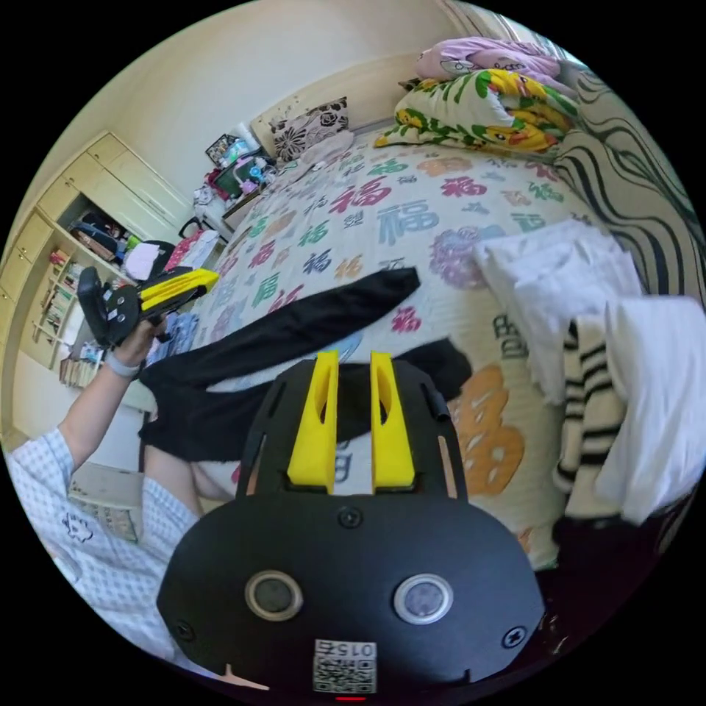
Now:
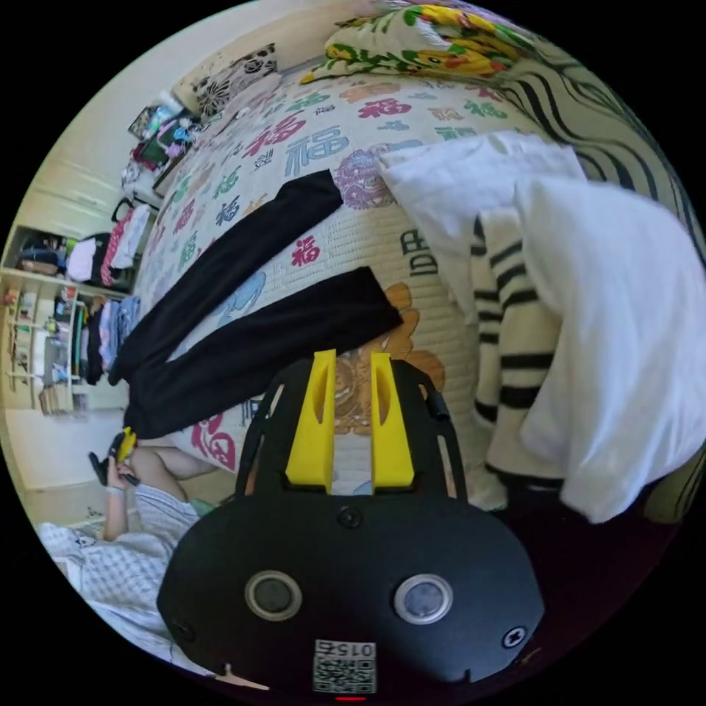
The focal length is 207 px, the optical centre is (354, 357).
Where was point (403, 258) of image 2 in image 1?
[496, 341]
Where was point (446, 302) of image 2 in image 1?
[529, 383]
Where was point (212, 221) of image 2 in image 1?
[298, 267]
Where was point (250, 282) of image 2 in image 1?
[345, 340]
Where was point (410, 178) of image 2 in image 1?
[529, 283]
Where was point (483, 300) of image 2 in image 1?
[572, 387]
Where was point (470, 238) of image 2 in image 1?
[564, 336]
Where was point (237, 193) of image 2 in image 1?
[328, 247]
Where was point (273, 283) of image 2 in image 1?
[370, 344]
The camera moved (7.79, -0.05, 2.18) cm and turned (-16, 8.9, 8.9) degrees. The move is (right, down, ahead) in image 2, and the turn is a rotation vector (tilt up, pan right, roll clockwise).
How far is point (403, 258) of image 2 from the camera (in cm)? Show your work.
Match in image 1: (496, 341)
Lens distortion: too large to triangulate
Estimated depth ≈ 20.8 cm
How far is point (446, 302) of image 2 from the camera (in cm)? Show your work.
Match in image 1: (529, 383)
Lens distortion: too large to triangulate
Estimated depth ≈ 19.4 cm
